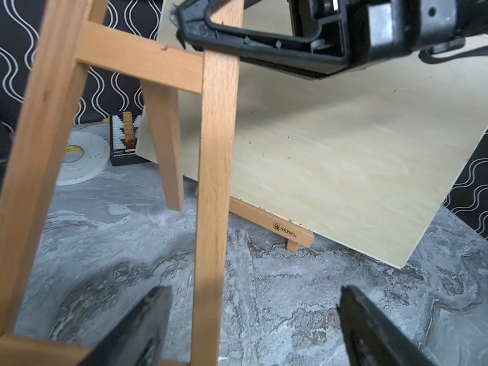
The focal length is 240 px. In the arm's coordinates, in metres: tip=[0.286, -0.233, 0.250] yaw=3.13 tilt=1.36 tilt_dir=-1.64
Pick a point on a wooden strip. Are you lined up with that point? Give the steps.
Wooden strip: at (113, 49)
Where the gripper would land if lowered vertically: below the image
Error right in the image ~ -0.089 m
Error up in the image ~ 0.095 m
Image right, in the arm's axes = (cos(yaw), sin(yaw)) = (cos(3.13), sin(3.13)) = (-1.000, 0.012)
Image up, in the arm's axes = (-sin(yaw), cos(yaw)) = (-0.012, -1.000)
Move = error right * image right + error up * image up = -0.089 * (-1.000, 0.012) + 0.095 * (-0.012, -1.000) = (0.088, -0.096) m
Target = tip + move = (0.286, -0.233) + (0.088, -0.096) = (0.374, -0.329) m
Distance to move = sqrt(0.088**2 + (-0.096)**2) = 0.130 m
Lined up (within 0.02 m)? 0.130 >= 0.02, so no
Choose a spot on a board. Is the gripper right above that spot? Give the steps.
Board: at (353, 147)
Where the gripper would land if lowered vertically: below the image
Error right in the image ~ 0.149 m
Error up in the image ~ 0.226 m
Image right, in the arm's axes = (cos(yaw), sin(yaw)) = (cos(3.13), sin(3.13)) = (-1.000, 0.012)
Image up, in the arm's axes = (-sin(yaw), cos(yaw)) = (-0.012, -1.000)
Move = error right * image right + error up * image up = 0.149 * (-1.000, 0.012) + 0.226 * (-0.012, -1.000) = (-0.152, -0.224) m
Target = tip + move = (0.286, -0.233) + (-0.152, -0.224) = (0.134, -0.457) m
Distance to move = sqrt((-0.152)**2 + (-0.224)**2) = 0.271 m
Lined up (within 0.02 m)? 0.271 >= 0.02, so no
